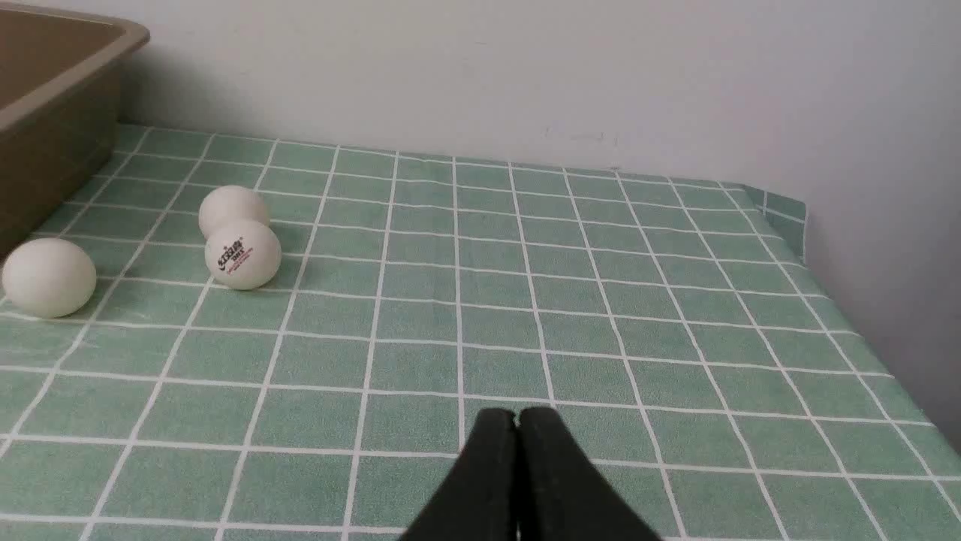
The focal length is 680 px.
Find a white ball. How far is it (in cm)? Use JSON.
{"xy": [48, 269], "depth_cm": 33.0}
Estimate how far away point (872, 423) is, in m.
0.366
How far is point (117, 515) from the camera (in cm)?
26.2
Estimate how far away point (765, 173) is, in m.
0.598
